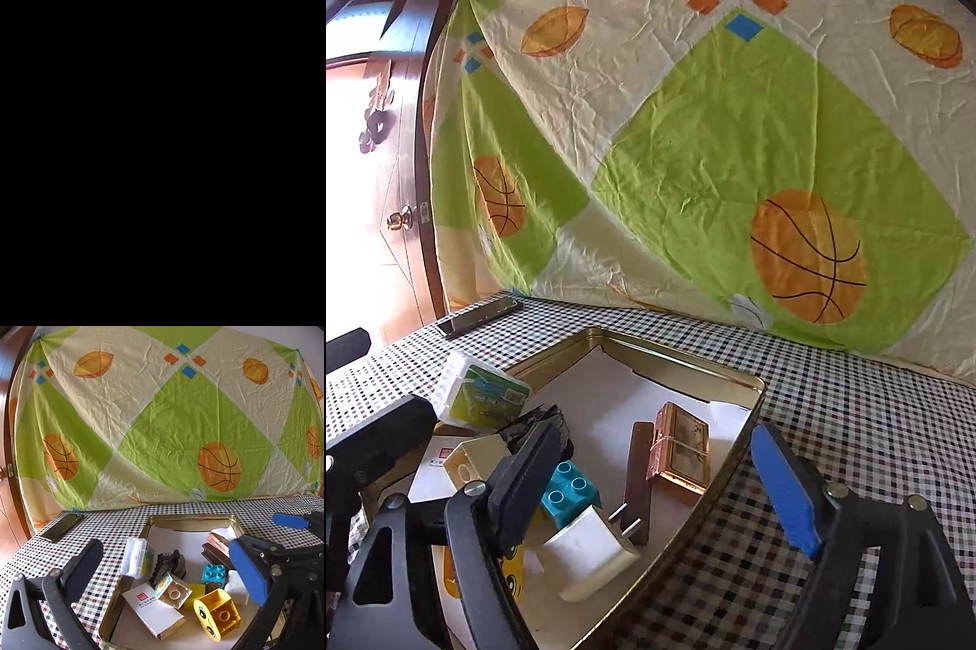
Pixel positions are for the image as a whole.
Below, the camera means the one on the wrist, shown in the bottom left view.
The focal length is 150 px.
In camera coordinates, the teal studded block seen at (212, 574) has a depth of 172mm.
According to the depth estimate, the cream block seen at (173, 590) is 144mm from the camera.
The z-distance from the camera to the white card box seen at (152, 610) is 133mm.
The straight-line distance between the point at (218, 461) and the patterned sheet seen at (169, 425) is 180mm.
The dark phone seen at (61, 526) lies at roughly 378mm from the camera.
